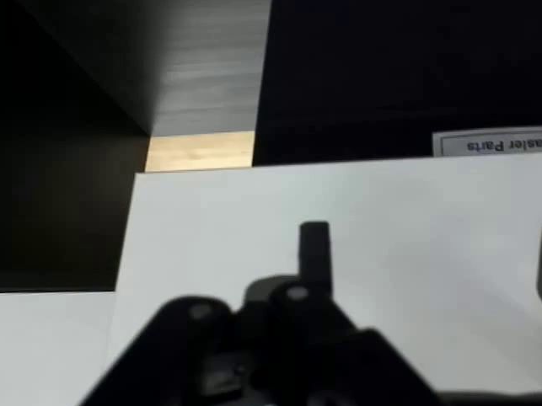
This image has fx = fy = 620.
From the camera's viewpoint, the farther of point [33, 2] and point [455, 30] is point [33, 2].
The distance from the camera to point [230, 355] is 11.4cm.
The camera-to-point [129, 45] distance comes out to 80.6cm.
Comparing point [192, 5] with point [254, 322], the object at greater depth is point [192, 5].
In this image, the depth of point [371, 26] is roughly 42.0cm.
